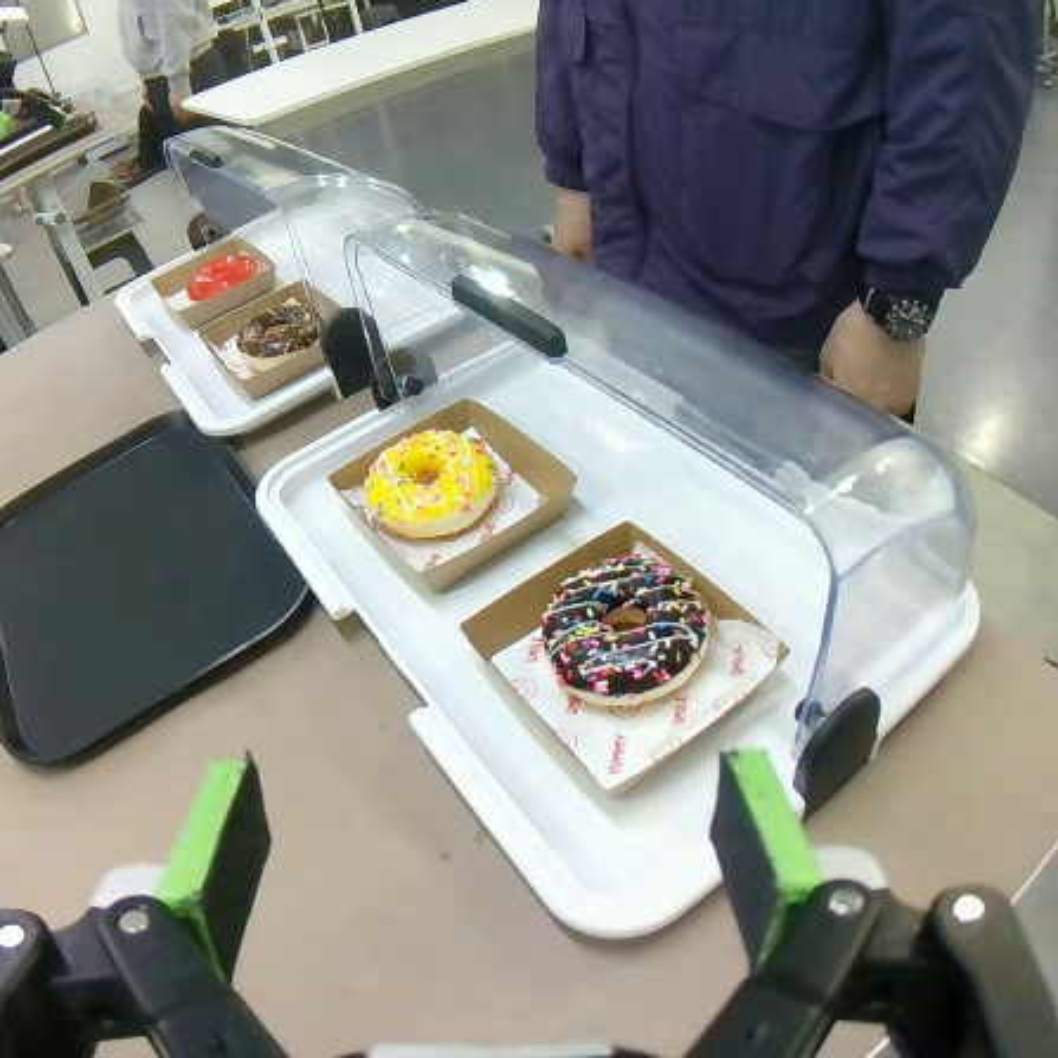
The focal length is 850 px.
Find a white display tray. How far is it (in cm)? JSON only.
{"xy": [621, 862], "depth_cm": 39.2}
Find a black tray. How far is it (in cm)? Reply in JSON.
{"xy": [131, 573], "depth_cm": 64.8}
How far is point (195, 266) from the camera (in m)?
1.036
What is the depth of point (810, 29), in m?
0.522
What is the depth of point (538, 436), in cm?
65.3
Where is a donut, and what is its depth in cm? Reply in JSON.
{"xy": [626, 621], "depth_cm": 46.0}
